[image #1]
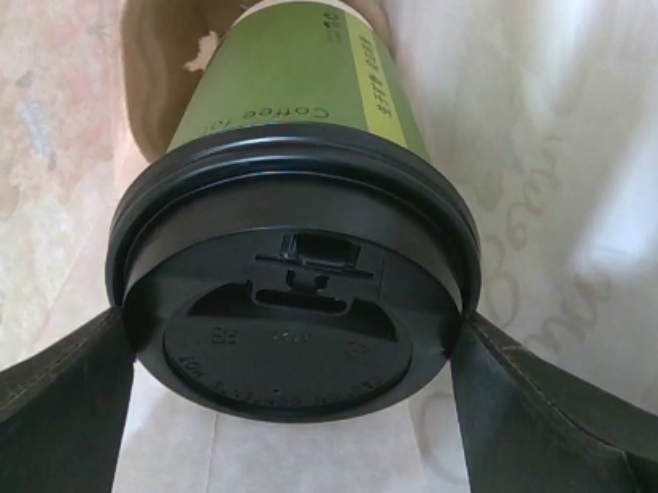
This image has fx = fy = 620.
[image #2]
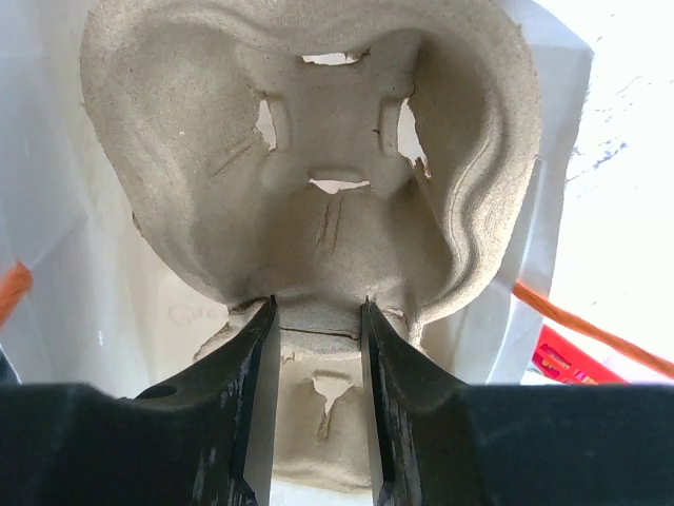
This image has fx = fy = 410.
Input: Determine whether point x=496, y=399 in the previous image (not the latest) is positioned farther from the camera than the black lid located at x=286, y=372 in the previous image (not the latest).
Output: No.
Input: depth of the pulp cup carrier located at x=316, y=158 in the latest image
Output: 138 mm.
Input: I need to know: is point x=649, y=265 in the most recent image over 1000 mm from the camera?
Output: No.
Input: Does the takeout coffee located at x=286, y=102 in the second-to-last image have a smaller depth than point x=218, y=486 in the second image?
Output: No.
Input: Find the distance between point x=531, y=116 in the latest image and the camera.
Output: 84 mm.
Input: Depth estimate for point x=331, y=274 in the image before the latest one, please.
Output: 118 mm.
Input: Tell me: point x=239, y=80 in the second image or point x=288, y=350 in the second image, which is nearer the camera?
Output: Point x=239, y=80 in the second image.
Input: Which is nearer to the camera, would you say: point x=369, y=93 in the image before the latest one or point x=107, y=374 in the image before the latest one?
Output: Point x=107, y=374 in the image before the latest one.
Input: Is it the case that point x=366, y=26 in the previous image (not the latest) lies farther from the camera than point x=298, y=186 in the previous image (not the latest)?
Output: Yes.
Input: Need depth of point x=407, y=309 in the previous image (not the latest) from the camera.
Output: 125 mm.
